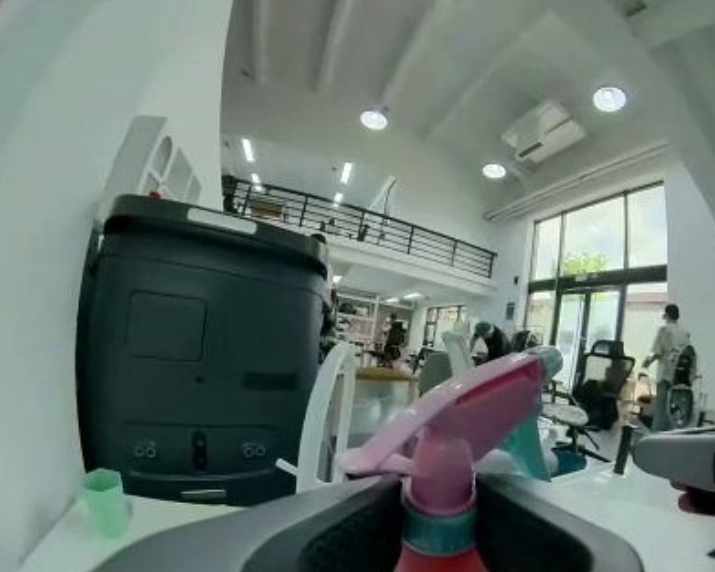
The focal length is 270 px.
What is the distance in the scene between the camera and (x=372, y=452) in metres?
0.072

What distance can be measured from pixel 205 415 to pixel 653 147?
5.988m

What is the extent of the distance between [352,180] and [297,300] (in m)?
6.173

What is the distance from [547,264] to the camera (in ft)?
17.556

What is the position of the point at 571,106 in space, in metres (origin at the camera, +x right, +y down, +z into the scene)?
(3.427, -3.420, 3.690)

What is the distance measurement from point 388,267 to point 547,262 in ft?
11.927

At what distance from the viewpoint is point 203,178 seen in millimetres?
2750

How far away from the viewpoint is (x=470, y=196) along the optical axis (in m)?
6.662

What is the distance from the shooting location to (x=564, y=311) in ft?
15.370

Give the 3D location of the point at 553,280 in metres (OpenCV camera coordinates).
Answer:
(4.153, -0.286, 5.062)

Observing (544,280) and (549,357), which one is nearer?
(549,357)

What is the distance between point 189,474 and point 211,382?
0.208m

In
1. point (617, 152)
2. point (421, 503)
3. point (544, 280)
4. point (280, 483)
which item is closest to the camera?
point (421, 503)

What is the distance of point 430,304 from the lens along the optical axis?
6989mm

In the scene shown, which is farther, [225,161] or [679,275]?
[225,161]

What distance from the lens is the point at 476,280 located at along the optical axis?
653.4 cm

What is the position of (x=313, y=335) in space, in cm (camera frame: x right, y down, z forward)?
(-11.1, 12.0, 70.0)

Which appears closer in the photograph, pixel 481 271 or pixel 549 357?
pixel 549 357

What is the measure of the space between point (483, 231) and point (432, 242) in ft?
5.142

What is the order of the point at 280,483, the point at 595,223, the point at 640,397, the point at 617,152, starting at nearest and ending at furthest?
the point at 280,483 → the point at 640,397 → the point at 617,152 → the point at 595,223

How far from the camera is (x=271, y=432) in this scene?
0.581m

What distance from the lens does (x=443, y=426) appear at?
7.7cm

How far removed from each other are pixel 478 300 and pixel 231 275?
7.111m
